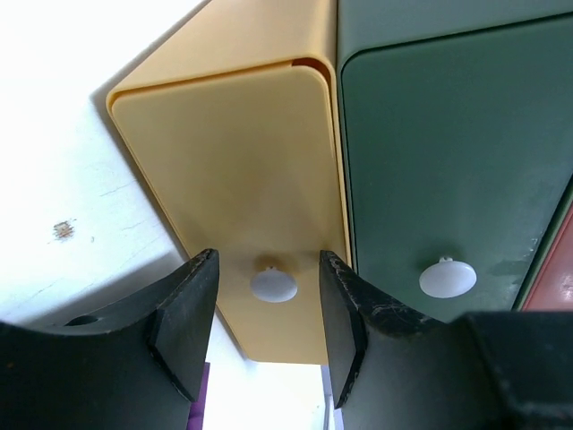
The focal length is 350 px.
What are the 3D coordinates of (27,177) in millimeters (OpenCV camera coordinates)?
(-62, -10, 85)

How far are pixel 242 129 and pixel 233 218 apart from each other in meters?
0.04

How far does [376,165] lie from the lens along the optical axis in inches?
4.42

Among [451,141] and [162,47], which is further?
[162,47]

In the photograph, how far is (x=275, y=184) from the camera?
0.12 meters

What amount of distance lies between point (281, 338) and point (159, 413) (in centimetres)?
12.5

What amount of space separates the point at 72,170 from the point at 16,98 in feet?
0.07

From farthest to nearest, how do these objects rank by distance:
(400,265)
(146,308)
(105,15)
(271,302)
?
(271,302)
(400,265)
(105,15)
(146,308)

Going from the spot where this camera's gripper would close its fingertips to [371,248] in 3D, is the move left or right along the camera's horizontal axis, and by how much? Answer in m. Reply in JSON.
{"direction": "right", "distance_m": 0.042}

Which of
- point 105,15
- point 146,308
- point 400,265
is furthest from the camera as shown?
point 400,265

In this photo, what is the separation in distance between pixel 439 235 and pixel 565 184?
0.04 m

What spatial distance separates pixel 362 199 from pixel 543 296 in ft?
0.32

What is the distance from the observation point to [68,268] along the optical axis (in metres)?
0.10

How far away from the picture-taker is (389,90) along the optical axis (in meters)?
0.10

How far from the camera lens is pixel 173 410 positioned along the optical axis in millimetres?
90

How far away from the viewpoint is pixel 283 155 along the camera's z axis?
11.1 centimetres

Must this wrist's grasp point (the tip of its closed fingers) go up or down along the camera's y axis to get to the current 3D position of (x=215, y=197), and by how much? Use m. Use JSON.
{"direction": "up", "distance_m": 0.024}

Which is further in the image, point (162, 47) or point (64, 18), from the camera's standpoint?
point (162, 47)

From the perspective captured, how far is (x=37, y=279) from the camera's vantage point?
0.09 m

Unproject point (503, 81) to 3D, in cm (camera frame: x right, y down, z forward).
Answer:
(5.7, -3.5, 8.9)

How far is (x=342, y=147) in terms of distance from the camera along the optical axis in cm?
11.1

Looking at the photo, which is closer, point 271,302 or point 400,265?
point 400,265

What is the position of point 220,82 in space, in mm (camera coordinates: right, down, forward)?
(-17, -38, 98)

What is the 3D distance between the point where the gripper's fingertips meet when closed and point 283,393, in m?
0.22

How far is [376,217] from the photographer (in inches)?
5.02

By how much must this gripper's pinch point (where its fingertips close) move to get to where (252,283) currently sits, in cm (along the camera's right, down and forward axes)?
(-0.7, 1.2, 0.8)

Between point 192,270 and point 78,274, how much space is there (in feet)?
0.11
